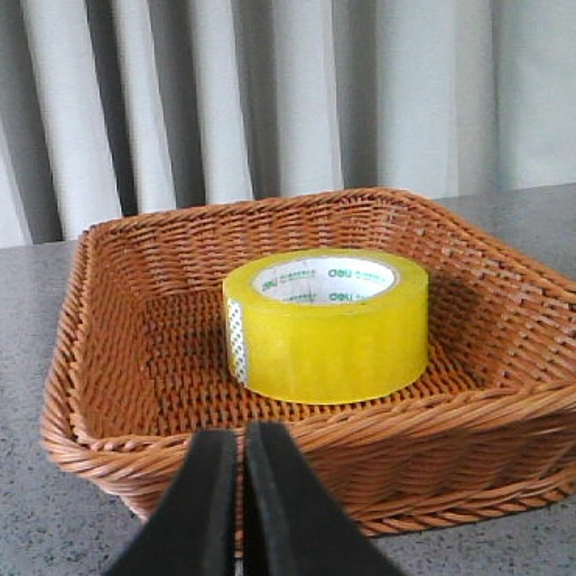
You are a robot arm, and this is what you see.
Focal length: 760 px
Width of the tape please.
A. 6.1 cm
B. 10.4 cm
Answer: B
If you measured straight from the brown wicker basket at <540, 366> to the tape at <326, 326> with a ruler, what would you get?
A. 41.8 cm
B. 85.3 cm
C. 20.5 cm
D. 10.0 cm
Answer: D
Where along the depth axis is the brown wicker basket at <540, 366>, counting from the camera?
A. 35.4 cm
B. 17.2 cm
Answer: A
